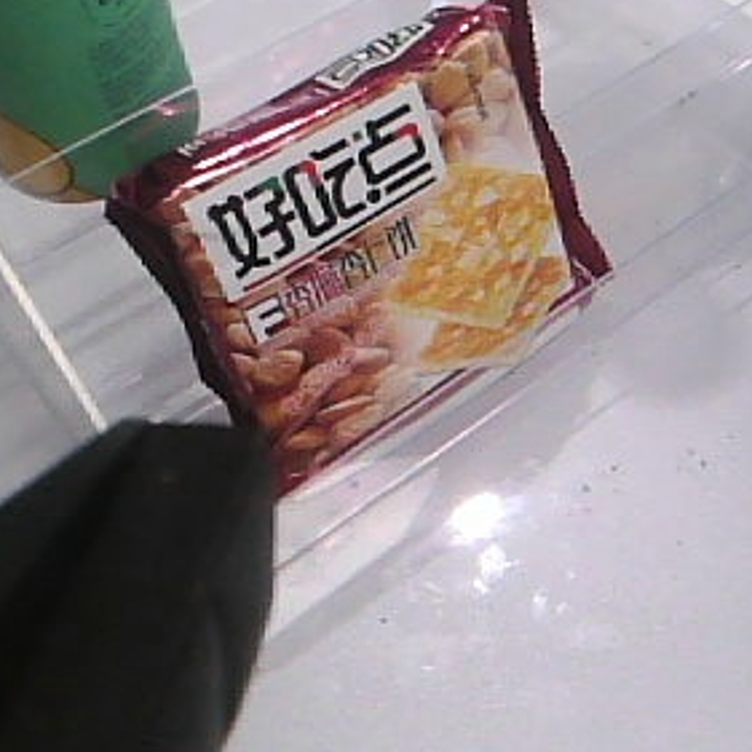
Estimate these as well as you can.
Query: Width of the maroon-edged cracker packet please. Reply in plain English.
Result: I'd say 13.6 cm.
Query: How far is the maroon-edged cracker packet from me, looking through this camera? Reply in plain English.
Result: It's roughly 40.1 cm from the lens.
